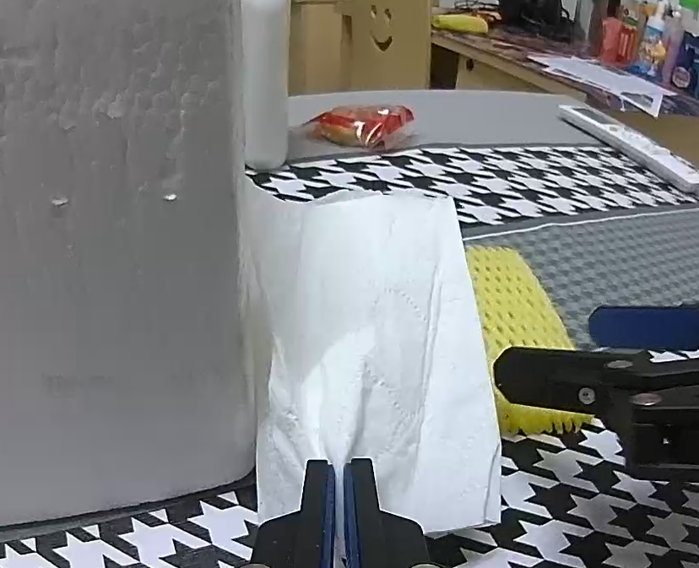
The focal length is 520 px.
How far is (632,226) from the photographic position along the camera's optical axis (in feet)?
1.11

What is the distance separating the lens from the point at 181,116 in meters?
0.09

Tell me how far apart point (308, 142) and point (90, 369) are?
0.32 metres

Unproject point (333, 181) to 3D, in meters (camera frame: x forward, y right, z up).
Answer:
(0.347, -0.011, 0.070)

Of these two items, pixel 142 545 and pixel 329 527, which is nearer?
pixel 329 527

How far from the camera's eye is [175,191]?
95 millimetres

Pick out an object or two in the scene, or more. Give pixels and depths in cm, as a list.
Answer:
- white tissue (376, 343): 13.7 cm

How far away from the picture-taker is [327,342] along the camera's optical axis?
0.14m

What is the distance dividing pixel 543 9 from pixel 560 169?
104.6 centimetres

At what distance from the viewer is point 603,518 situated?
15.6 cm

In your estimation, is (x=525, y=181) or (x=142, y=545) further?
(x=525, y=181)

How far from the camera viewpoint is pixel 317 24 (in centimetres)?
160.5

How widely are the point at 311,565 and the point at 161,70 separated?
89 mm

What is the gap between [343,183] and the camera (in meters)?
0.34

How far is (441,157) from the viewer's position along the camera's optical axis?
39.4 centimetres

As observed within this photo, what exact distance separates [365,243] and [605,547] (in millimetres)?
131

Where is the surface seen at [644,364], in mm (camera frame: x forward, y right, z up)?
(125, 81, -20)

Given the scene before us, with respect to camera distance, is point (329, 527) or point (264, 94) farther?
point (264, 94)
